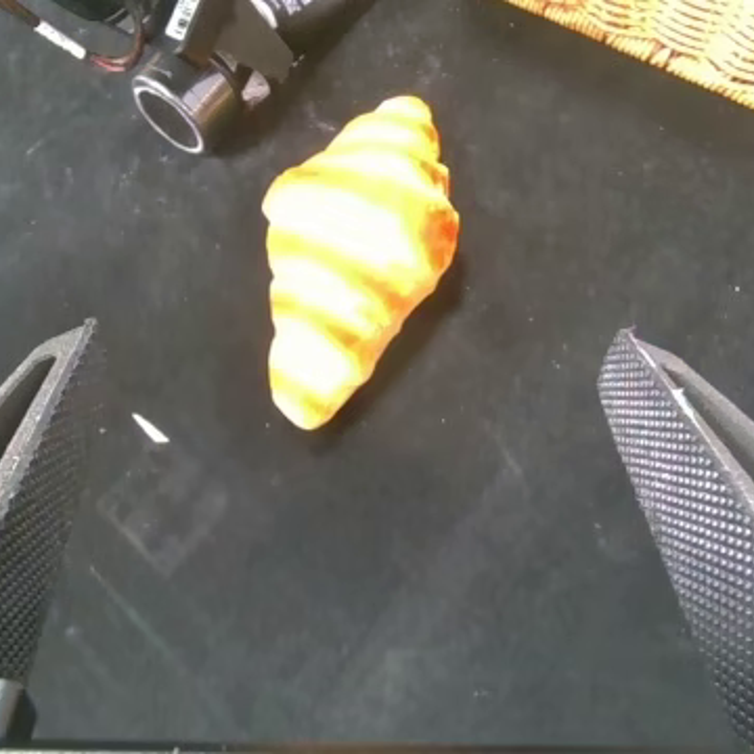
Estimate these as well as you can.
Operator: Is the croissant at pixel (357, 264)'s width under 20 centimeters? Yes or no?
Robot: Yes.
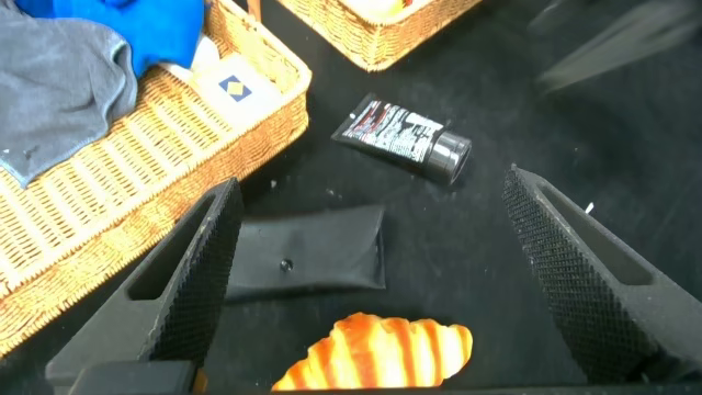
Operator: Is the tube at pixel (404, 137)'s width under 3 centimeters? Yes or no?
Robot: No.
